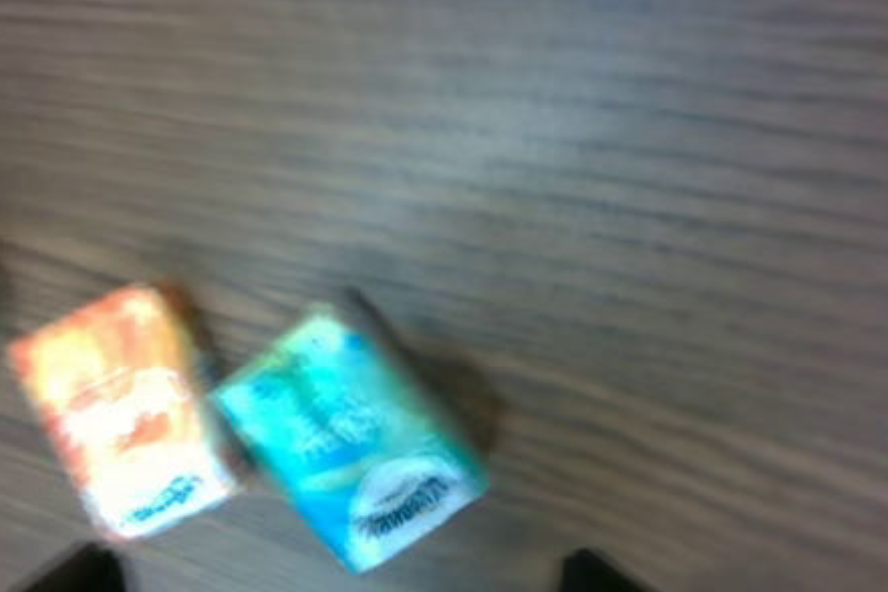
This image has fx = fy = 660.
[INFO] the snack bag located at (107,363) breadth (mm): 53
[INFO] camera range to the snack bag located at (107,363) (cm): 20.4
